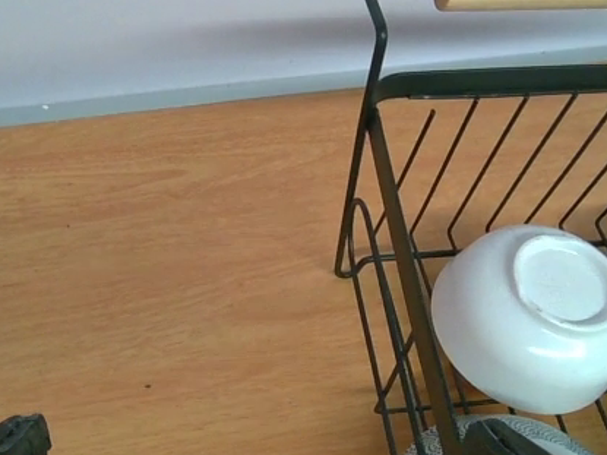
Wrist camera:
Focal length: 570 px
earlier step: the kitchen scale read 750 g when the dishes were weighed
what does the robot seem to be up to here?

it seems to be putting dishes into a rack or taking them out.

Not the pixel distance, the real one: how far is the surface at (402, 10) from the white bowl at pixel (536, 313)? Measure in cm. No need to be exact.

roughly 30cm

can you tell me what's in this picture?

a dark wire rack holding a white bowl and part of a patterned dish stands on a wood-look surface, with bits of the gripper showing at the bottom edge.

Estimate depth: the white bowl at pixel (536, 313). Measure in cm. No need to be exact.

roughly 30cm

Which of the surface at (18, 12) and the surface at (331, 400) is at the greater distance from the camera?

the surface at (18, 12)

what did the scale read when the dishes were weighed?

it read 750 g

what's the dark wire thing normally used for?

it's normally used for holding or drying dishes.

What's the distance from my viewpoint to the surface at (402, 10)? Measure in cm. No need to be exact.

roughly 49cm

